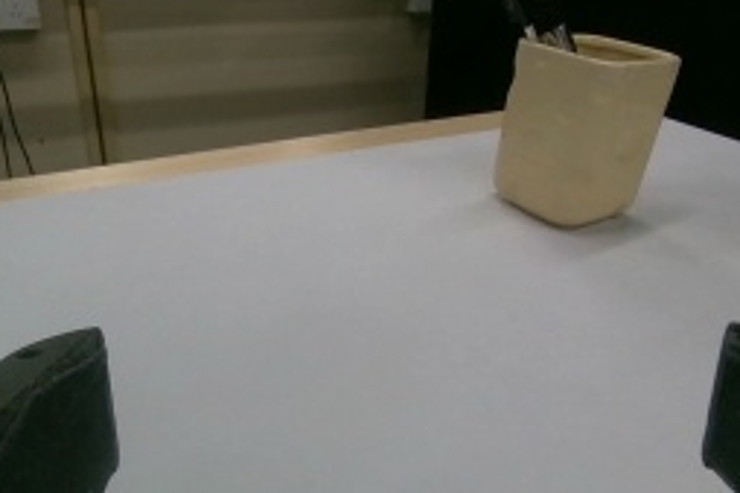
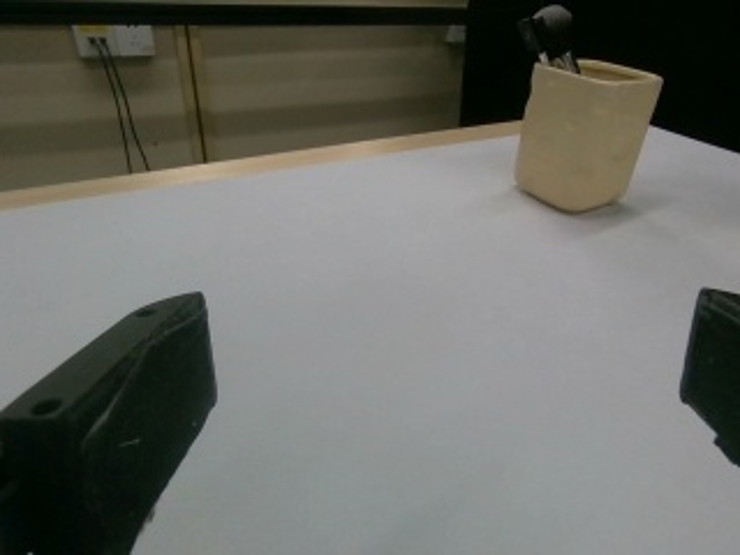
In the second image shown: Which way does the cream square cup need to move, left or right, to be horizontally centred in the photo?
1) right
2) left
2)
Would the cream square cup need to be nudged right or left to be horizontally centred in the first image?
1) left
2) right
1)
